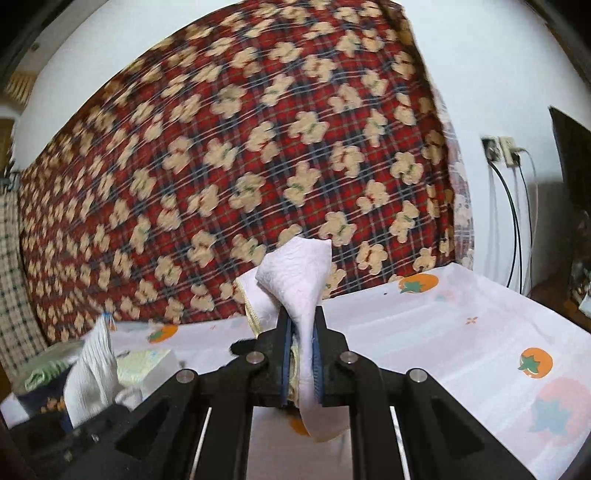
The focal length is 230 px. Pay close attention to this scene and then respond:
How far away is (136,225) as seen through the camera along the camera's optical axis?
0.426 m

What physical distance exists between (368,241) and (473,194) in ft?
1.067

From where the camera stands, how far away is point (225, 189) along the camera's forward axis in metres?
0.410

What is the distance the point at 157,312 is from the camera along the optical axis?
0.489 m

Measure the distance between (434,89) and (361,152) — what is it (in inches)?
9.24

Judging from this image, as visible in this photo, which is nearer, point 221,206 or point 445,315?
point 445,315

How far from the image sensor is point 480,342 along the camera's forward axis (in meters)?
0.200

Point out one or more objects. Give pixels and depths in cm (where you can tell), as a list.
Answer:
- glove [92, 369]
- pale pink cloth [299, 273]: 11.0 cm
- white tablecloth [462, 355]: 19.8 cm

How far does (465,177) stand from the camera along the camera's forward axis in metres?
0.371

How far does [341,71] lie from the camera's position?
1.153 ft

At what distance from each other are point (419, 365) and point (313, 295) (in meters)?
0.206

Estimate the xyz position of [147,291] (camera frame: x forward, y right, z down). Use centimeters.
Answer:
(46.8, -37.4, 9.1)

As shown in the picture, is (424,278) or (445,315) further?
(424,278)

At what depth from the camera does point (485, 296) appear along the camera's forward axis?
28.2 centimetres

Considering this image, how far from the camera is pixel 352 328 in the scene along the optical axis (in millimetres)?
344

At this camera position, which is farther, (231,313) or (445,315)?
(231,313)

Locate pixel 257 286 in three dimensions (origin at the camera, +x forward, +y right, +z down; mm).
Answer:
(129, -24, 18)

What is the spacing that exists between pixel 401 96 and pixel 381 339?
1.602 ft
